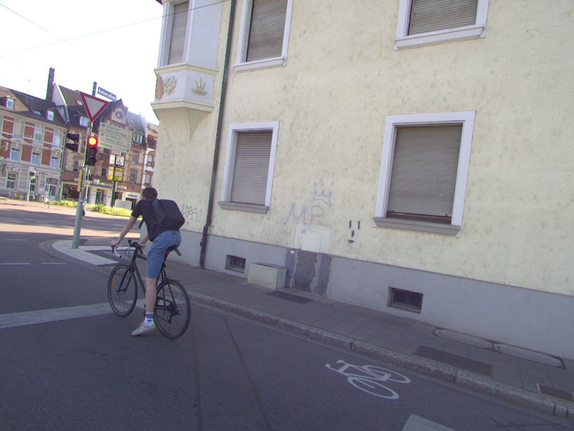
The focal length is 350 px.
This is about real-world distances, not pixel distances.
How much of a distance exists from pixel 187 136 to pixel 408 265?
6.62 m

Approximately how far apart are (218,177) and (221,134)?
3.51 ft

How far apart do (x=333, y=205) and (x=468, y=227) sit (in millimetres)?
2554

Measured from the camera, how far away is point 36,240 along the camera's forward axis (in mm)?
11045

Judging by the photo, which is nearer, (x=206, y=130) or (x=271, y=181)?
(x=271, y=181)

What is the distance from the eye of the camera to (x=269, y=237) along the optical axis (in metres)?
8.10

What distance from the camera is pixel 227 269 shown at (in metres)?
8.70

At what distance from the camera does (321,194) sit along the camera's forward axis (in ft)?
24.6

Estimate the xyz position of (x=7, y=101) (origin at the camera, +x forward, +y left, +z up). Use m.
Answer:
(48.78, 37.92, 14.85)

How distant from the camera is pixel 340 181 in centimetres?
728

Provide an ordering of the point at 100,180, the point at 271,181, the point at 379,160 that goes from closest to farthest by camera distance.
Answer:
the point at 379,160
the point at 271,181
the point at 100,180

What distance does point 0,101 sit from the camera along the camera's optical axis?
49.3 m

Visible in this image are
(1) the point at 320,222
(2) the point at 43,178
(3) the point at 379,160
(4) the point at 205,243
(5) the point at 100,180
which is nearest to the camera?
(3) the point at 379,160

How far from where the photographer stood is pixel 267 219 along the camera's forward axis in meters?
8.17

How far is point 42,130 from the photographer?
172 feet

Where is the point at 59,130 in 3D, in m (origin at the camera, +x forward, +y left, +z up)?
(54.19, 34.48, 12.34)

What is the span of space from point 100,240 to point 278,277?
8.56 m

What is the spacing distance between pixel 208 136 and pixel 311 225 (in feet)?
12.6

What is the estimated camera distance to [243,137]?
8.96 m

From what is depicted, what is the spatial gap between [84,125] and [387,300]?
2493 inches

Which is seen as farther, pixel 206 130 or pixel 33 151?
pixel 33 151

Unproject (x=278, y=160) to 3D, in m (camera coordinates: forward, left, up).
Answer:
(8.13, 0.19, 1.22)

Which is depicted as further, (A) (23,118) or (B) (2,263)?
(A) (23,118)
